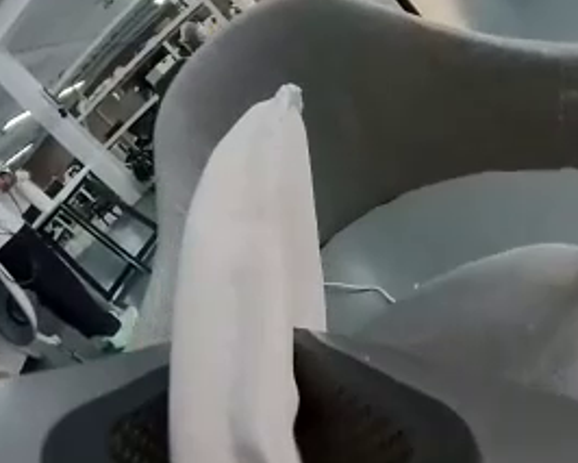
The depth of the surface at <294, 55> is 29 cm.
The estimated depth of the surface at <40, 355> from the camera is 246 cm.
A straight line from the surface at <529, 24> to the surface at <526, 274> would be 154 cm long.
